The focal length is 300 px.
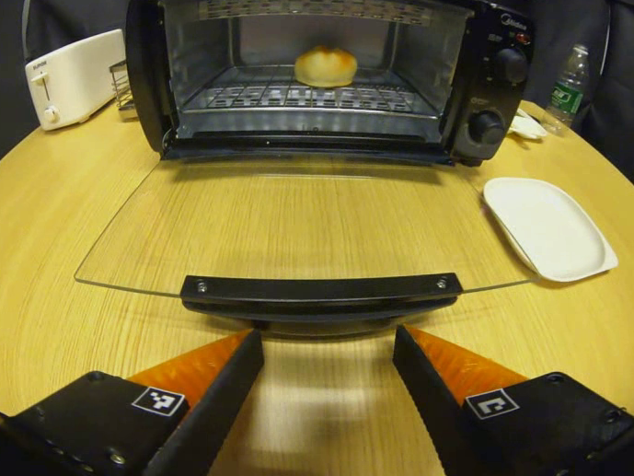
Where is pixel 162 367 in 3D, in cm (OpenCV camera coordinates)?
(-6.4, 6.2, 9.9)

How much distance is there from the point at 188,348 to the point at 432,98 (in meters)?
0.29

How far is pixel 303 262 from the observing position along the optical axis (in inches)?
7.33

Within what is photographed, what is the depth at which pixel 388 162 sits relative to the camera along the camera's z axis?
26.7cm

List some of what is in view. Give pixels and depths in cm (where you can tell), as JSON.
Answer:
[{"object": "white toaster", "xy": [74, 76]}, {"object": "wooden table", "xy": [27, 259]}, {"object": "white plate", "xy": [549, 228], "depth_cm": 20.1}, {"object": "door handle", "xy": [320, 291], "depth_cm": 13.2}, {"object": "water bottle", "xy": [567, 89]}, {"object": "electric oven", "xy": [320, 70], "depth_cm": 24.3}]

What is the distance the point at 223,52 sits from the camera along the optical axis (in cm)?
29.0

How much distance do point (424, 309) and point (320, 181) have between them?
0.496 ft

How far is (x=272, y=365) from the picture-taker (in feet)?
0.46

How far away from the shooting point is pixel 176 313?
15.7 cm

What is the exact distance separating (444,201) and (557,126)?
381 millimetres

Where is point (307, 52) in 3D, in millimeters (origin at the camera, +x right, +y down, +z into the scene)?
(-13, -210, 242)

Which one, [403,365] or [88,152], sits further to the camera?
[88,152]

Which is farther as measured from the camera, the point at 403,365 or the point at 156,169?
the point at 156,169

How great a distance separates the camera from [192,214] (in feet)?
0.70

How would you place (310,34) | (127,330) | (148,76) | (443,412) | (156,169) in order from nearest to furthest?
1. (443,412)
2. (127,330)
3. (148,76)
4. (156,169)
5. (310,34)

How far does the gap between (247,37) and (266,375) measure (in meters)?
0.42

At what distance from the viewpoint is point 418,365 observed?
109 millimetres

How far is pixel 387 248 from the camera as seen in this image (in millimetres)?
195
